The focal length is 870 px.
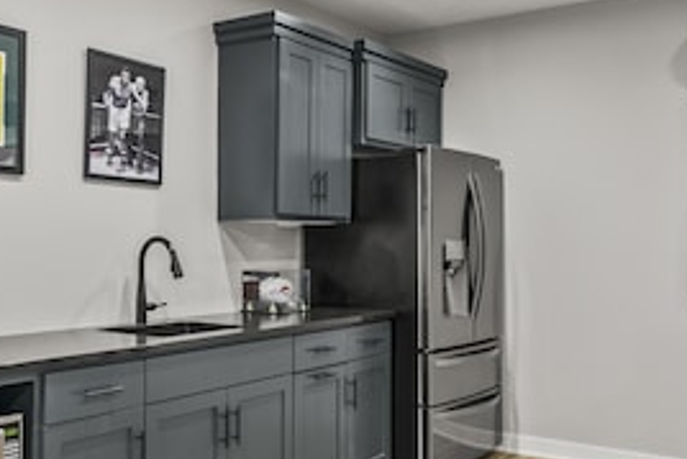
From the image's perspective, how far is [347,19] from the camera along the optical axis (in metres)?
5.39

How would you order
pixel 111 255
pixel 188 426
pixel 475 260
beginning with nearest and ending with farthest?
pixel 188 426
pixel 111 255
pixel 475 260

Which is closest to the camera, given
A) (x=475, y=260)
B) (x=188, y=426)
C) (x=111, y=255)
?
(x=188, y=426)

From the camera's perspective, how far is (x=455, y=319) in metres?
4.58

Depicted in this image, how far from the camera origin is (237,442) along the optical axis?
3.35 meters

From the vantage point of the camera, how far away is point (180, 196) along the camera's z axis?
411 cm

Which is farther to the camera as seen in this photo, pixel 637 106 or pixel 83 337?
pixel 637 106

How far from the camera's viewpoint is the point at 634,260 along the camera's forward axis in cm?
486

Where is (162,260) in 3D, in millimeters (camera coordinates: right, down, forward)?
(-843, 148, 3991)

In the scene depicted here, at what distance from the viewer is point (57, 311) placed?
11.3 ft

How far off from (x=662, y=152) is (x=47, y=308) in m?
3.29

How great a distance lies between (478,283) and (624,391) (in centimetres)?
102

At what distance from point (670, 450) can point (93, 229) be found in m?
3.23

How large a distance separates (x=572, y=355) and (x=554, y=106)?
1423 mm

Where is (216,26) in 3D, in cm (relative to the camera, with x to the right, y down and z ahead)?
(-63, -97, 434)

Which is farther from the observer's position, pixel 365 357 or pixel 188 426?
pixel 365 357

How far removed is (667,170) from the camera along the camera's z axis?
4799mm

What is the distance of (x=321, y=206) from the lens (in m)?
4.46

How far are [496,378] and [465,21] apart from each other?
2.15m

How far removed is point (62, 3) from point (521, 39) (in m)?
2.78

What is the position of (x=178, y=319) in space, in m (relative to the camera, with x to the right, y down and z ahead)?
(-0.79, 0.43, 4.07)

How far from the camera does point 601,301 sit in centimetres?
495

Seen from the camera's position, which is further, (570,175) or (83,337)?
(570,175)
